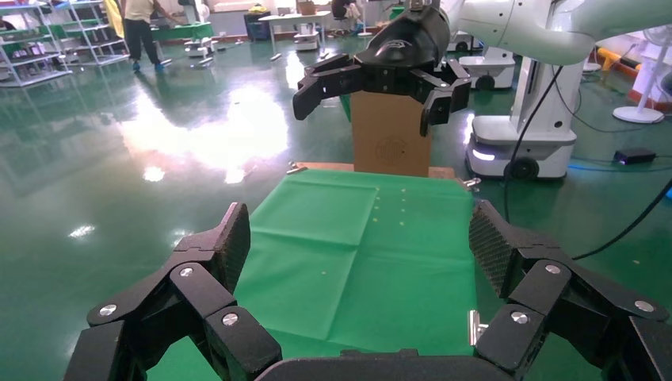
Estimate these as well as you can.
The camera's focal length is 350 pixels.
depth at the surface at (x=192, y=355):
58.4 centimetres
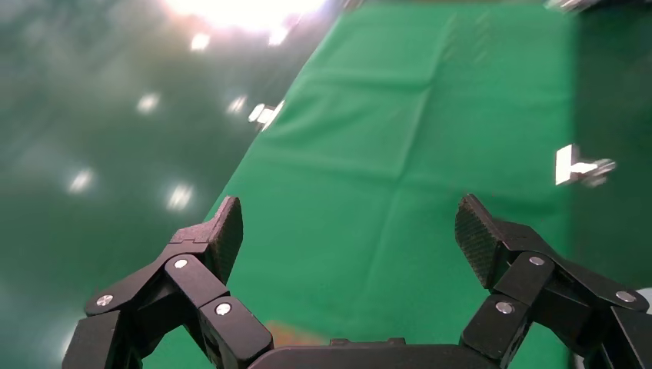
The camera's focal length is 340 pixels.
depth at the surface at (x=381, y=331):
44.9 centimetres
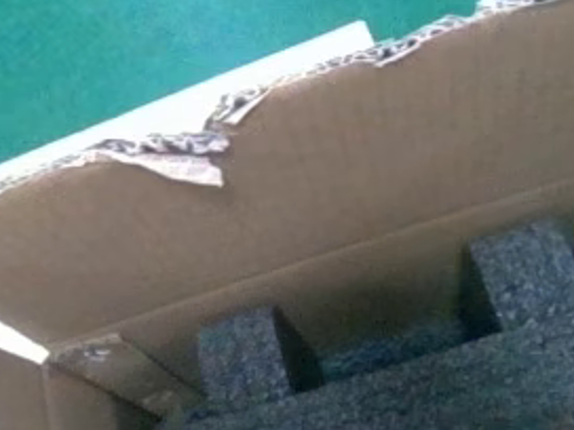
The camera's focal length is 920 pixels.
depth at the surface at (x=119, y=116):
48.7 centimetres
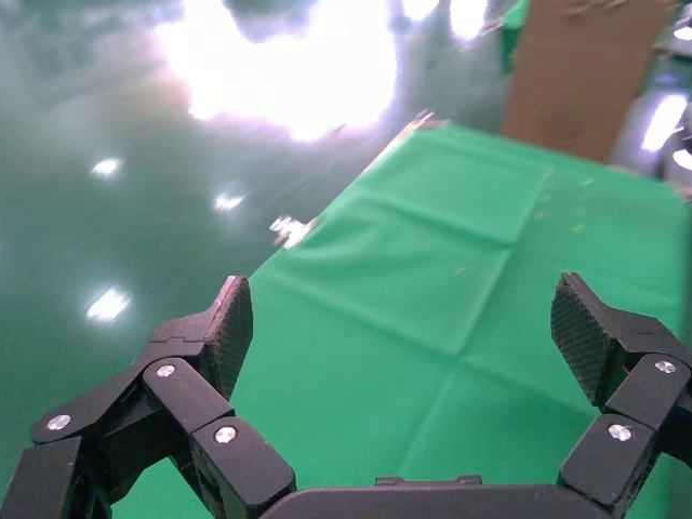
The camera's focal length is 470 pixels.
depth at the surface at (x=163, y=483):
47.6 centimetres
